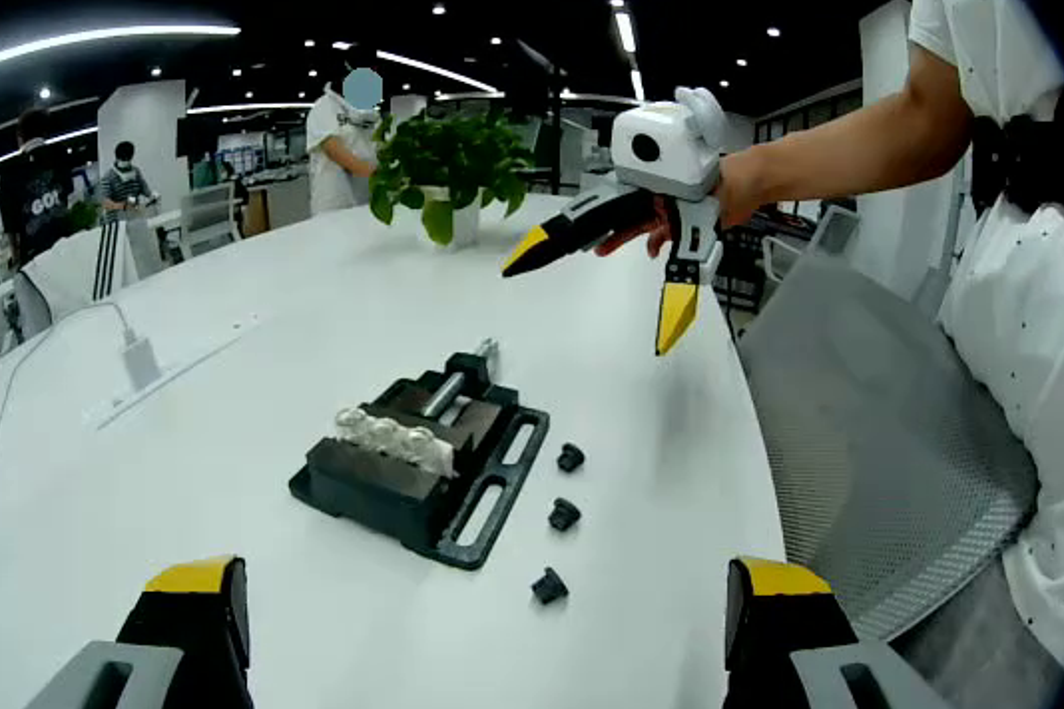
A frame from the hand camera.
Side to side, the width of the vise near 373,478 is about 11.0 cm.
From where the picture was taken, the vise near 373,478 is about 20.9 cm away.
